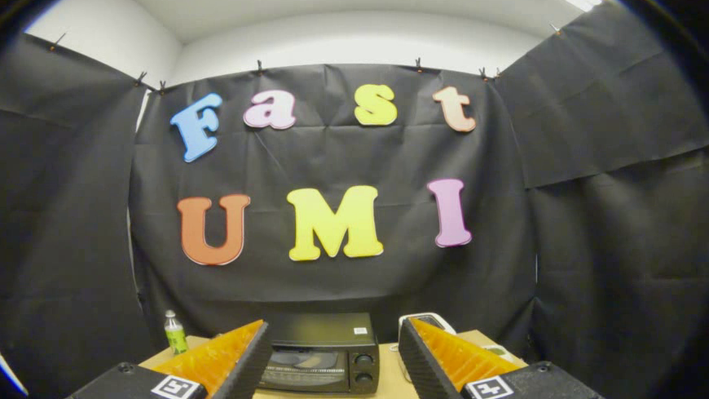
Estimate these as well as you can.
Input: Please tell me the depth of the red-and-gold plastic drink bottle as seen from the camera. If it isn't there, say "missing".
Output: missing
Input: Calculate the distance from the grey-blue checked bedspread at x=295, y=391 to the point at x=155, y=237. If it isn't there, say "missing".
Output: missing
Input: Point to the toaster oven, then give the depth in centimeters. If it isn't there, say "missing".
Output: x=320, y=352, 46.0 cm
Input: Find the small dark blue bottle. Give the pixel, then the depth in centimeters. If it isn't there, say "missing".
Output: missing
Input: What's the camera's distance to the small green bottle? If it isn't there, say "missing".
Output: It's 54.8 cm away.
